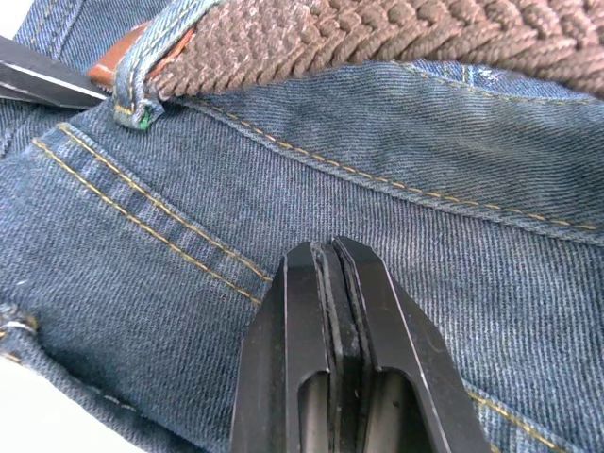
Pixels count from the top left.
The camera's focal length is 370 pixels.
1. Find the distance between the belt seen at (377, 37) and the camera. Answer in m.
0.070 m
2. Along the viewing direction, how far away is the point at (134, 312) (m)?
0.090 m
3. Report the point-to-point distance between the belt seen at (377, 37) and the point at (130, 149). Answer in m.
0.076 m
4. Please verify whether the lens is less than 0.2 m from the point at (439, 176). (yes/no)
yes
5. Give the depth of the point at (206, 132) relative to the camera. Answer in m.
0.112 m
